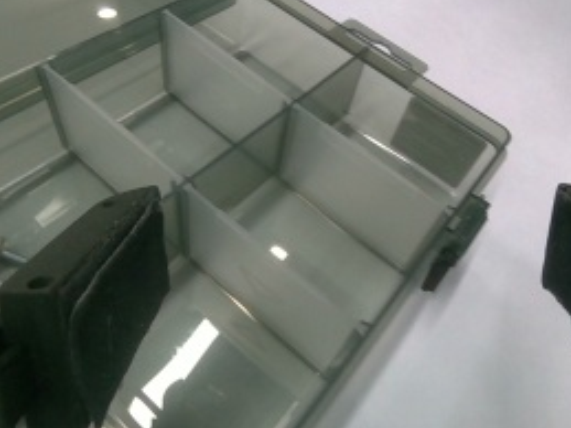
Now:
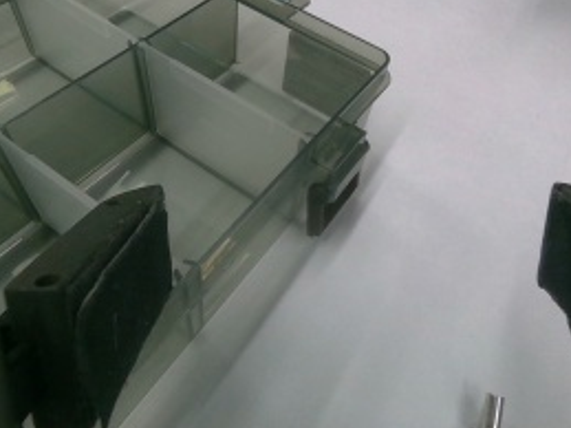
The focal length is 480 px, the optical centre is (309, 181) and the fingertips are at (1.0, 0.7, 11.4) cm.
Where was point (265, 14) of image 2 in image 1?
[390, 78]
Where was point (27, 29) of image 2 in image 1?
[168, 69]
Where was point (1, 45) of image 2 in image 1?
[135, 77]
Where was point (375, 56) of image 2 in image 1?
[497, 132]
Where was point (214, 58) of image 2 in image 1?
[336, 112]
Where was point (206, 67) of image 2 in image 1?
[329, 120]
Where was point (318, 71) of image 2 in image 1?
[432, 134]
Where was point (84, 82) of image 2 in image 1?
[249, 140]
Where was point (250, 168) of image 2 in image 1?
[372, 223]
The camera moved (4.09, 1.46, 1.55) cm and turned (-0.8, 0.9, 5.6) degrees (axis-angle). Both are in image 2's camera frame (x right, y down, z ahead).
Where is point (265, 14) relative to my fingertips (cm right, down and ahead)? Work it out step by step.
Same point in image 1: (390, 78)
Lens distortion: small
Without the rotation = (390, 78) rotated by (0.8, -0.9, -5.6) degrees = (372, 64)
Disparity in x = 372 - 265 = 107 px
Pixels from centre = 372 - 309 = 63 px
Depth = (focal length × move right - pixels from centre × move ahead) / disparity = (480 × 4.09 - 63 × 1.55) / 107 = (1963.2 - 97.65) / 107 = 1865.55 / 107 = 17.4 cm
Right of the camera = (x - centre x) × depth / focal length = (265 - 309) × 17.4 / 480 = -1.6 cm
Down from the camera = (y - centre y) × depth / focal length = (14 - 181) × 17.4 / 480 = -6.1 cm
Offset = (right, down, depth) - fingertips = (-1.6, -6.1, 17.4) - (1.0, 0.7, 11.4) = (-2.6, -6.8, 6.0) cm
Between the fingers? no
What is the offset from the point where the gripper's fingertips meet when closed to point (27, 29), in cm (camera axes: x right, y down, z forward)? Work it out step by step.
Same point in image 1: (168, 69)
Lens distortion: small
Without the rotation = (168, 69) rotated by (0.8, -0.9, -5.6) degrees = (149, 76)
Disparity in x = 149 - 27 = 122 px
Pixels from centre = 149 - 309 = -160 px
Depth = (focal length × move right - pixels from centre × move ahead) / disparity = (480 × 4.09 - (-160) × 1.55) / 122 = (1963.2 - (-248)) / 122 = 2211.2 / 122 = 18.1 cm
Right of the camera = (x - centre x) × depth / focal length = (27 - 309) × 18.1 / 480 = -10.6 cm
Down from the camera = (y - centre y) × depth / focal length = (29 - 181) × 18.1 / 480 = -5.7 cm
Offset = (right, down, depth) - fingertips = (-10.6, -5.7, 18.1) - (1.0, 0.7, 11.4) = (-11.6, -6.4, 6.7) cm
Between the fingers? no
